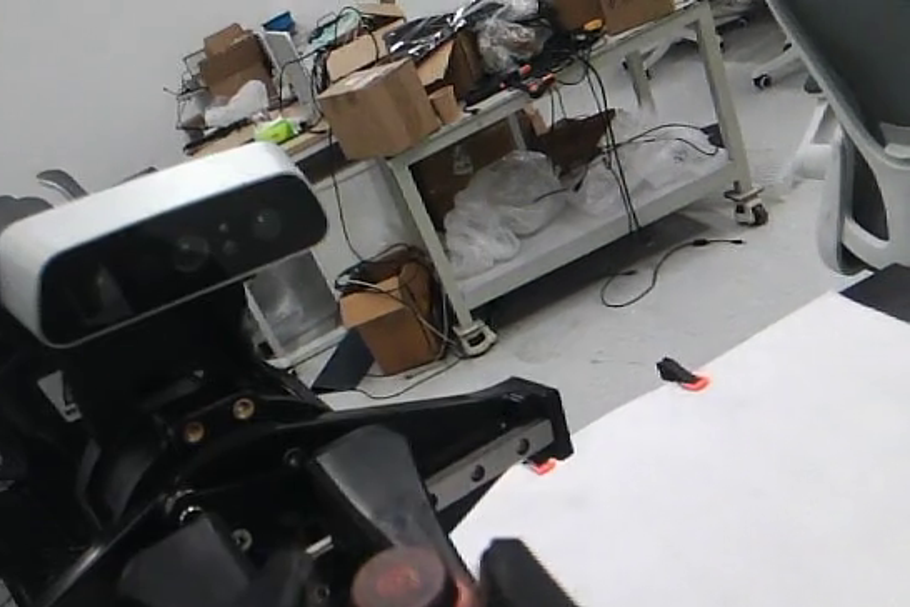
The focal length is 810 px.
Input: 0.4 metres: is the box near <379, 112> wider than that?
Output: no
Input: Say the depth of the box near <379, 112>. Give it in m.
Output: 2.04 metres
